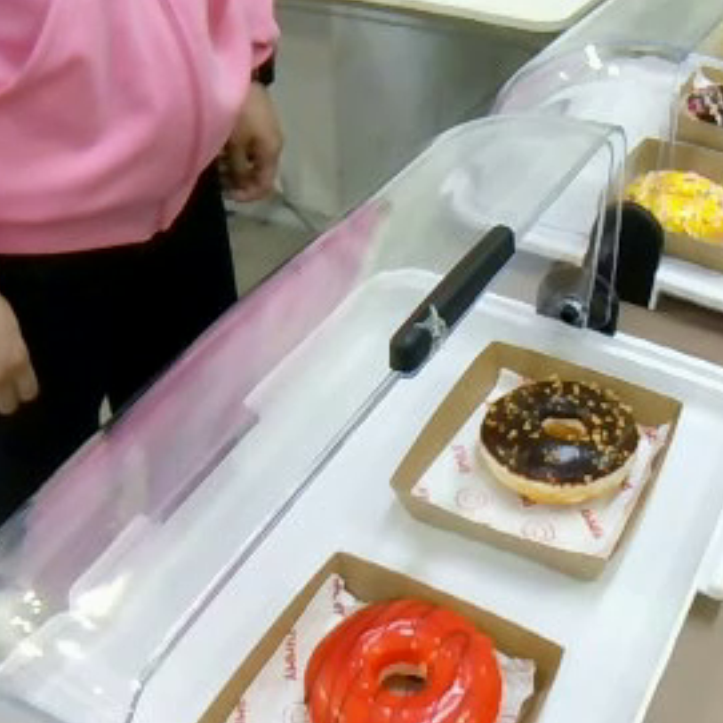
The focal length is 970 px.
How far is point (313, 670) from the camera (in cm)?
44.5
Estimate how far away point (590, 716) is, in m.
0.466
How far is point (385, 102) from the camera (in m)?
2.386
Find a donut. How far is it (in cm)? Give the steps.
Position in the image: (401, 681)
Edge pixels: (305, 690), (500, 690)
Size in pixels = 500 - 305 = 195 px
True size: about 9.1 cm
Depth = focal length * true size / size in pixels = 970 * 9.1 / 195 = 45.3 cm
